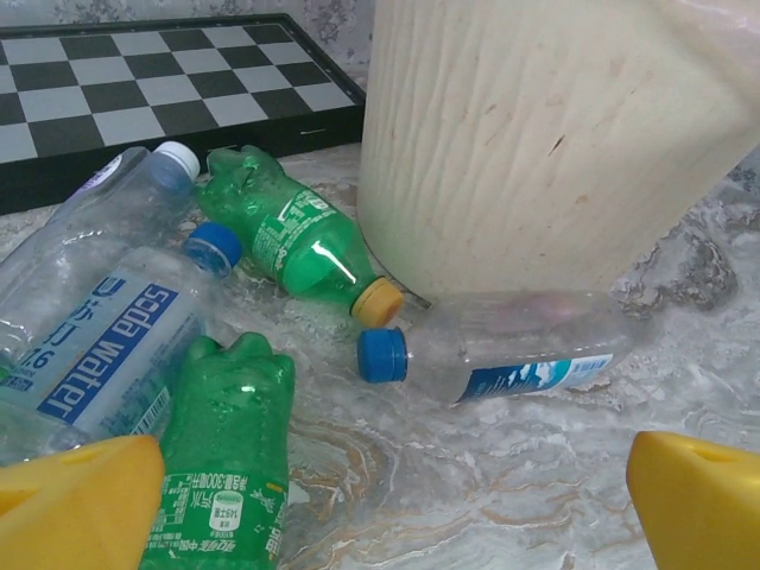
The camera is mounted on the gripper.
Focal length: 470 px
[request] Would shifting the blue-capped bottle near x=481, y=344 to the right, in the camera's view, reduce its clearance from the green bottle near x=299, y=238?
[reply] no
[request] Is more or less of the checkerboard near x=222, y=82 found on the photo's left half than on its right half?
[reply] more
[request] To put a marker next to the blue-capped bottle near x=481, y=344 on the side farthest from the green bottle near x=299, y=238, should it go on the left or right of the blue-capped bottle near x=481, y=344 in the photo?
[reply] right
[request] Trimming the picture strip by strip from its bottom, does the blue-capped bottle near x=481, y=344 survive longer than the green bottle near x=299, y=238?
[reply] no
